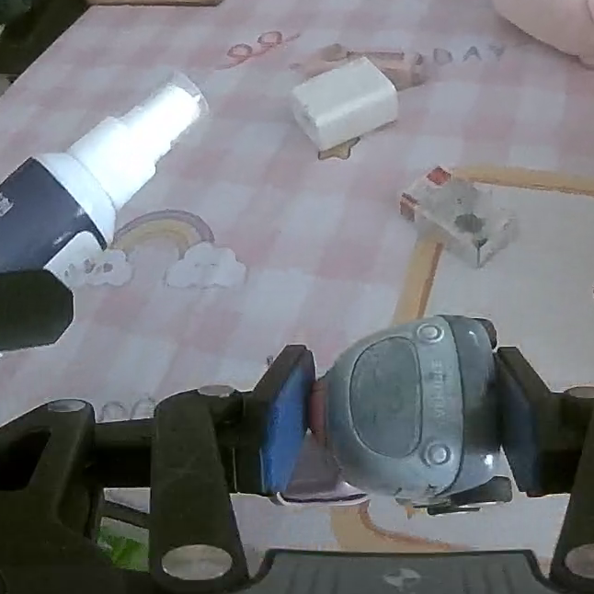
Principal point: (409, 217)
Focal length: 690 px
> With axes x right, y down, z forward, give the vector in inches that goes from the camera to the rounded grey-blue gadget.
(0.1, 1.5, 4.9)
